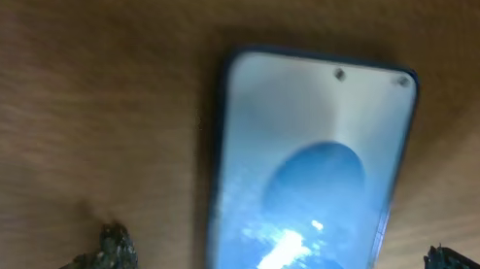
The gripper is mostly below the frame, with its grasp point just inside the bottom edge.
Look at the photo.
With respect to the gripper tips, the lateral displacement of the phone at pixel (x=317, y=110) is 0.4 in to the right.
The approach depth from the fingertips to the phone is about 1.3 in.
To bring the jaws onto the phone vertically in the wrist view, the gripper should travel 1.5 in up.
